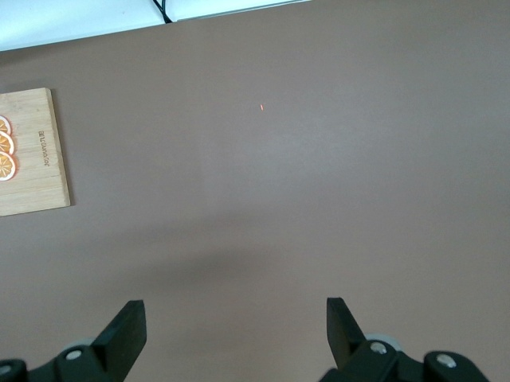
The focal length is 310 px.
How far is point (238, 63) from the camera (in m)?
0.607
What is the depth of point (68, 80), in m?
0.612
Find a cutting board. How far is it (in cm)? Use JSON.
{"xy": [33, 174], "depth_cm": 60.6}
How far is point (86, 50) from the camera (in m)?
0.610
